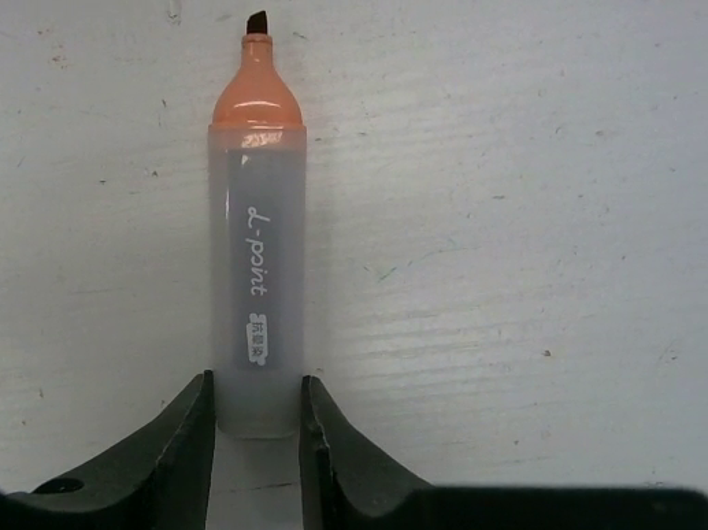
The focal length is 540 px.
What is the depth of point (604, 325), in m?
0.146
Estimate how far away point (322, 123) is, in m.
0.135
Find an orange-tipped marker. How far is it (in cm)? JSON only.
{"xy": [256, 130], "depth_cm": 12.4}
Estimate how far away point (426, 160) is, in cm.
13.7
